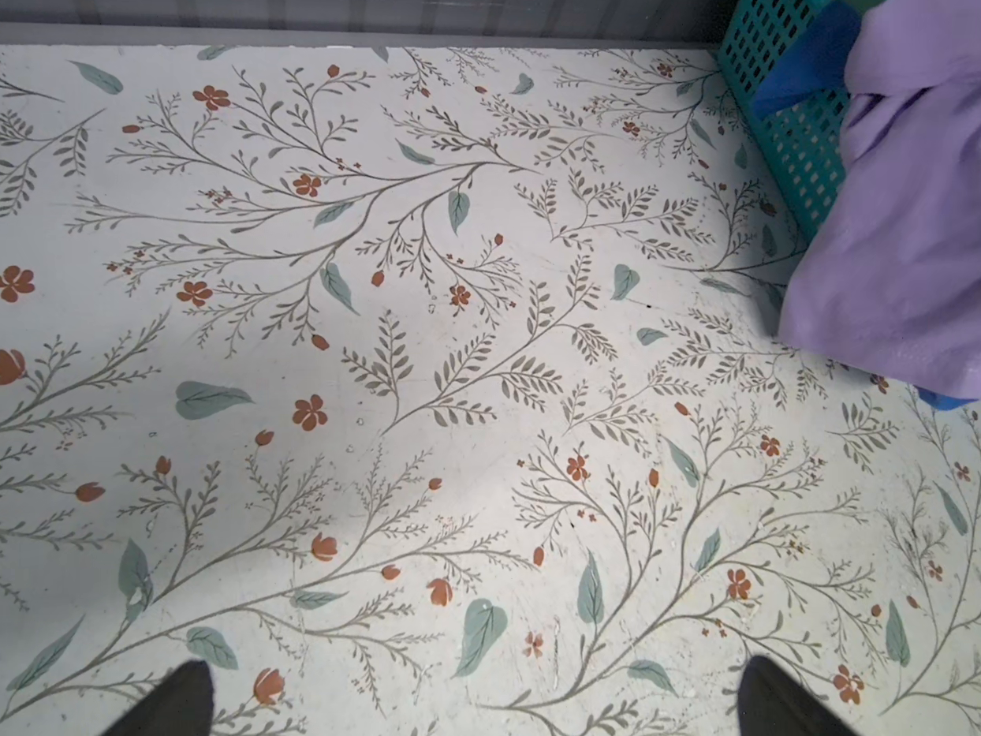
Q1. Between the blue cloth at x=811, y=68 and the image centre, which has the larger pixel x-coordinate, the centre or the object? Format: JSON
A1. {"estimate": "the object"}

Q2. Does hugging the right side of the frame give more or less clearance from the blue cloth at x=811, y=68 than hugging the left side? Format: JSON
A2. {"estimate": "less"}

